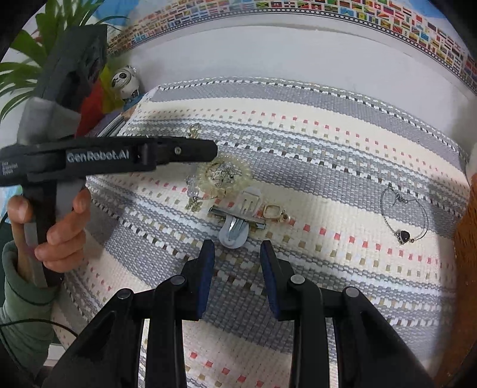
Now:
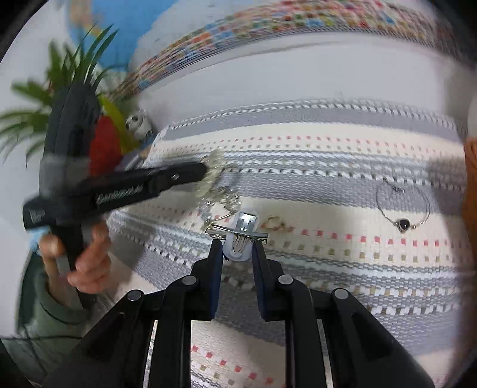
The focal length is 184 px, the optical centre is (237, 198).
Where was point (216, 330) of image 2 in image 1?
[201, 329]
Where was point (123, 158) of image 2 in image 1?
[103, 117]
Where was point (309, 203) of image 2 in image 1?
[313, 195]
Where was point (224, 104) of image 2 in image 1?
[225, 71]
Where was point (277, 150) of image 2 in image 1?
[280, 130]
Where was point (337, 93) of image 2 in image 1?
[349, 85]
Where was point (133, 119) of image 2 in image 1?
[121, 76]
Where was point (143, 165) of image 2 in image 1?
[124, 126]
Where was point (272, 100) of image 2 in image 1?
[279, 76]
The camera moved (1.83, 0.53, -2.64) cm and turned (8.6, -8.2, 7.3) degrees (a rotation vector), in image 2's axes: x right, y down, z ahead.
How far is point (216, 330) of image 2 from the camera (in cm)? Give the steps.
Match in image 1: (201, 329)
Lens distortion: too large to triangulate
Depth by eye ≈ 11.9 cm
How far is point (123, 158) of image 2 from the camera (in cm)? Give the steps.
Match in image 1: (103, 117)
Lens distortion: too large to triangulate
Depth by eye ≈ 36.7 cm
